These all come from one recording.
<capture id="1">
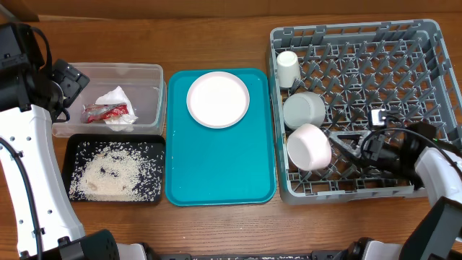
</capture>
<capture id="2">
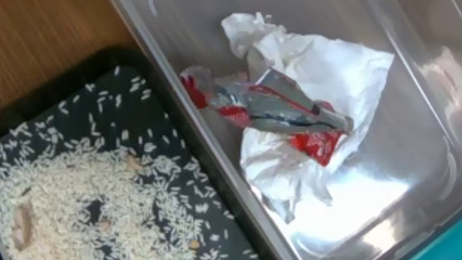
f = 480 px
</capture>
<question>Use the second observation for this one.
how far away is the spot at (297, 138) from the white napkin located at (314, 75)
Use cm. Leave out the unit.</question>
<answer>5.7</answer>
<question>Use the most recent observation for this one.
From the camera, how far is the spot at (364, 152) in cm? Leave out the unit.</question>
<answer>39.0</answer>
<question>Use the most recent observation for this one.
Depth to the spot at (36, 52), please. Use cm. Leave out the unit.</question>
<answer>36.2</answer>
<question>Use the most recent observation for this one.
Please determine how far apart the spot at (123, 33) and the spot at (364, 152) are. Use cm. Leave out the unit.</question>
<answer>21.2</answer>
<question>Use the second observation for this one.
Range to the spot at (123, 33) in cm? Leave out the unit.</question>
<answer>36.8</answer>
